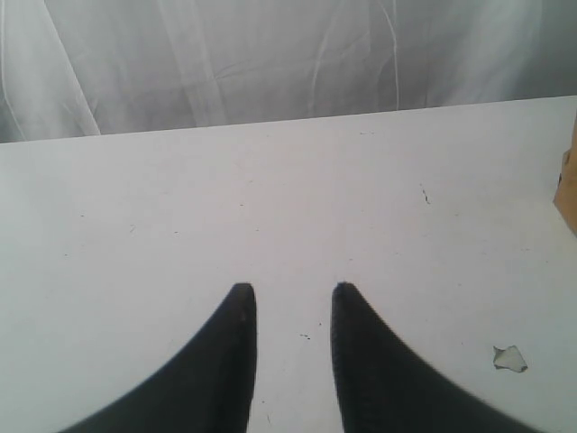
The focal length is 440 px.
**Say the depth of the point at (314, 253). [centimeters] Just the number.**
42.9

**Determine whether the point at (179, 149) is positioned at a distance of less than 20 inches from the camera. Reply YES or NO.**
NO.

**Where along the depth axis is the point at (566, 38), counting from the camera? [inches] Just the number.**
27.4

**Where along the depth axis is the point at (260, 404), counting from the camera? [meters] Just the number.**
0.295

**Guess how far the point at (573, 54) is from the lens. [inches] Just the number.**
27.8

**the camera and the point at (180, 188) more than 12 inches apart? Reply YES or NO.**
YES.

